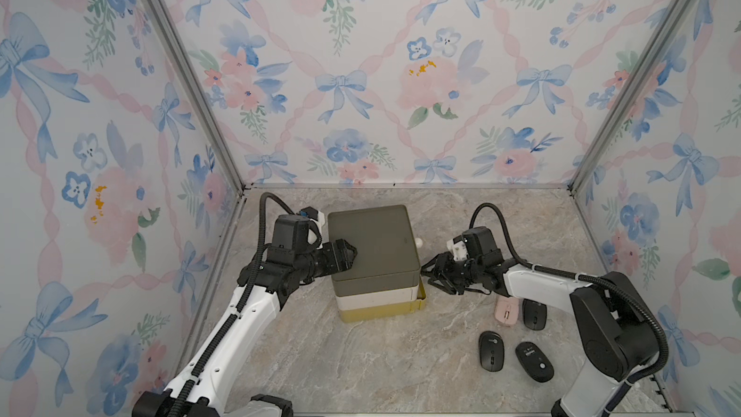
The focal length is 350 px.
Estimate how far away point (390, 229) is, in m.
0.85
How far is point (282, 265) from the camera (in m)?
0.61
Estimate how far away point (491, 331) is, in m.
0.91
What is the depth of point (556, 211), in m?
1.17
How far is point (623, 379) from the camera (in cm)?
50.7
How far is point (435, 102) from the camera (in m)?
1.03
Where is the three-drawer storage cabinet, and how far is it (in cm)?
(384, 278), 77.3 cm
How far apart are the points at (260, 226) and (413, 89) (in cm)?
64.2
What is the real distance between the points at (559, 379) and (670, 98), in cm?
73.5
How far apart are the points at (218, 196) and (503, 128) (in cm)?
93.9
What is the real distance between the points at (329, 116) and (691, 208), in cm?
95.1
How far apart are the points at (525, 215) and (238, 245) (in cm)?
92.6
